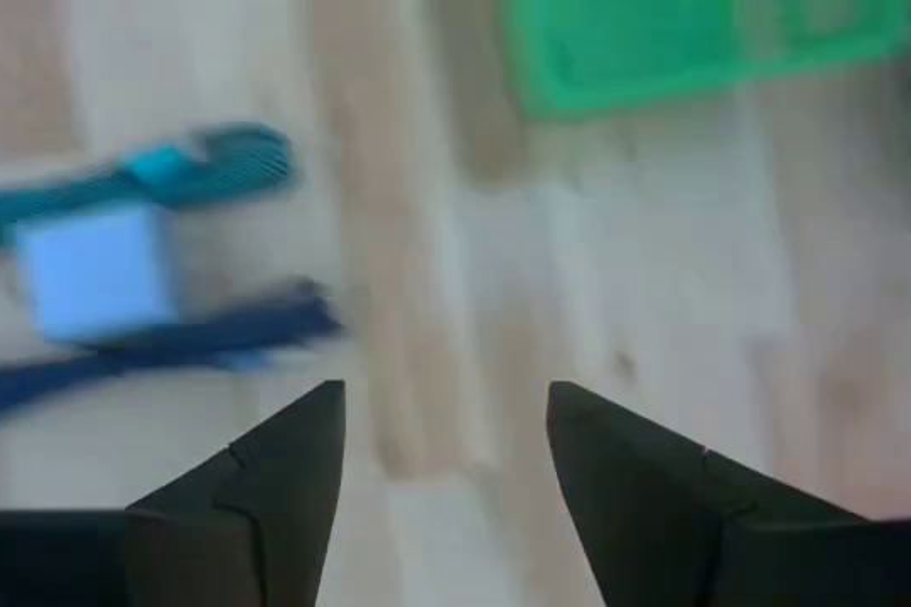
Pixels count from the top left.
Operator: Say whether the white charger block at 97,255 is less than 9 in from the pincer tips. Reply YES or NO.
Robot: YES
